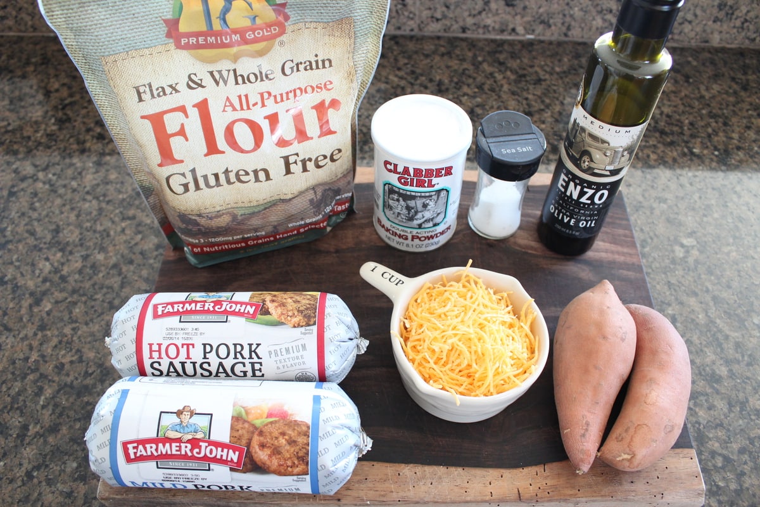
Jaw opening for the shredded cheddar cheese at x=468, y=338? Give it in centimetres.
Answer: About 8.6 centimeters.
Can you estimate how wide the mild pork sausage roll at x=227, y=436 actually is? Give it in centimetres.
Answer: About 6.1 centimeters.
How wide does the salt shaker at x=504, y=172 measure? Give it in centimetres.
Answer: About 3.9 centimeters.
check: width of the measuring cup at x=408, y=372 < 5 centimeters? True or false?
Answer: False.
